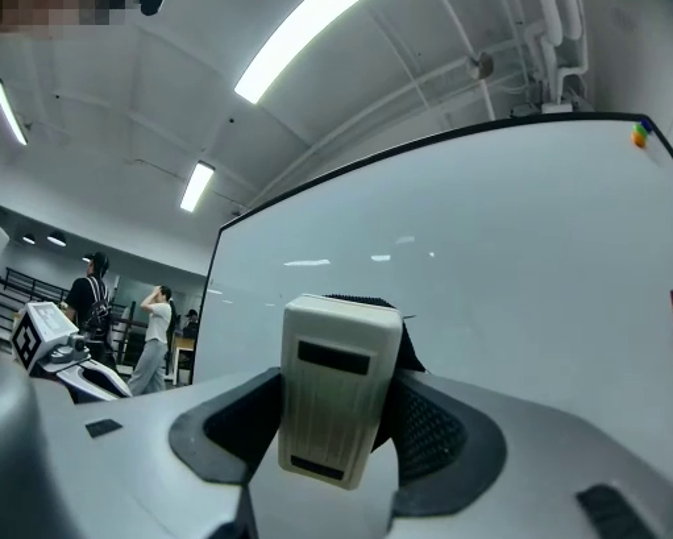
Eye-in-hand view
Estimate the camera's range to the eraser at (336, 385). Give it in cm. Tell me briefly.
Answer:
Estimated at 8.2 cm.
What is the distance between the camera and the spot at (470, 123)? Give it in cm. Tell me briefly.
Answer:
171.6 cm.
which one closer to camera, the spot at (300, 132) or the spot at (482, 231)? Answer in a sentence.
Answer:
The spot at (482, 231) is nearer the lens.
